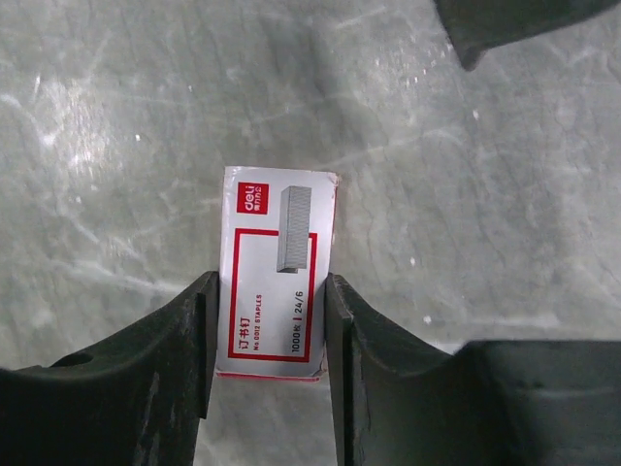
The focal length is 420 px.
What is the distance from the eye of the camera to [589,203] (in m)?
0.165

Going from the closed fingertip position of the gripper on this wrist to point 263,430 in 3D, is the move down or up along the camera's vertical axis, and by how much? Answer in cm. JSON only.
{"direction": "down", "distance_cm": 5.7}

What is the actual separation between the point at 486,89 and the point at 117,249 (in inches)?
5.82

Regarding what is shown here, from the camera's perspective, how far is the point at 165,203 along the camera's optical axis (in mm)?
149

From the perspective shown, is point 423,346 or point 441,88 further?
point 441,88

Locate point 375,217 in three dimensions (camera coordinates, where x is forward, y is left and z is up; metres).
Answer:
(0.157, -0.024, 0.006)

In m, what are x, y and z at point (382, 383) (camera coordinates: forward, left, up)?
(0.070, -0.012, -0.025)

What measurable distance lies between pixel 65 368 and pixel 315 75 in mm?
124

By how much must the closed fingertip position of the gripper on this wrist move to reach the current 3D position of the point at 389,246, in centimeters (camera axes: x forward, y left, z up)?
(0.9, -4.2, 1.3)

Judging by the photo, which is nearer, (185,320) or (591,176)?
(185,320)

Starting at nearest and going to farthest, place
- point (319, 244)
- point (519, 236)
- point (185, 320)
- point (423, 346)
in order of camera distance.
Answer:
1. point (423, 346)
2. point (185, 320)
3. point (319, 244)
4. point (519, 236)

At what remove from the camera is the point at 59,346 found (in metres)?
0.149

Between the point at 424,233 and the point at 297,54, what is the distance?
0.080m

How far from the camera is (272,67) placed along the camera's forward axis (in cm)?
15.0

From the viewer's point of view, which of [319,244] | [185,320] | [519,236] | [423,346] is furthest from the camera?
[519,236]

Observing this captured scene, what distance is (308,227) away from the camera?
0.139m

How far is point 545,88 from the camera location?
0.161 meters

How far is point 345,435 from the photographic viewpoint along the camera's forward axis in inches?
4.41

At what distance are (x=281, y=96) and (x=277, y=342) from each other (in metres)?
0.086

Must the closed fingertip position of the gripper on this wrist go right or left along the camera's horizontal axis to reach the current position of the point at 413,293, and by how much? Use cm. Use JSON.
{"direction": "right", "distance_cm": 5.2}

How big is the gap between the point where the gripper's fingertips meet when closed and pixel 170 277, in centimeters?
3.8

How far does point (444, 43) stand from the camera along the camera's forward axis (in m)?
0.156

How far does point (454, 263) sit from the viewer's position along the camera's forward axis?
0.161 m

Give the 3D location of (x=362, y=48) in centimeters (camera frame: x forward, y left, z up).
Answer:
(15.3, -1.9, 6.7)

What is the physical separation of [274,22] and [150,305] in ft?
0.365

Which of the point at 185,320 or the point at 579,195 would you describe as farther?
the point at 579,195

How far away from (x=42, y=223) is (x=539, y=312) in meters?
0.189
